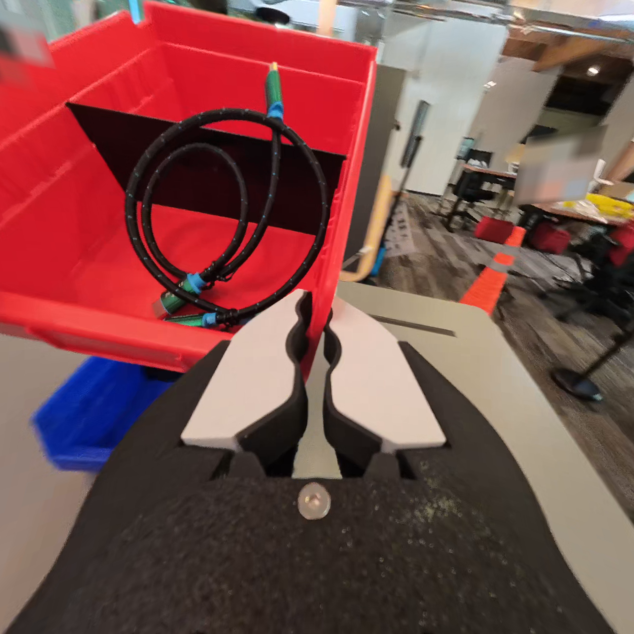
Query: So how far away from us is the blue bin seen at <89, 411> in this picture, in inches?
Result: 12.3 inches
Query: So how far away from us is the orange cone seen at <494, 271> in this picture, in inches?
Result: 70.9 inches
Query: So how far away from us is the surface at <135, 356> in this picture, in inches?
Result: 5.6 inches
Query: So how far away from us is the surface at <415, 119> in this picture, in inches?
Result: 55.6 inches
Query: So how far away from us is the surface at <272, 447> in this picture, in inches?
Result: 2.7 inches
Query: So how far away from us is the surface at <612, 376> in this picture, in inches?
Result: 68.5 inches
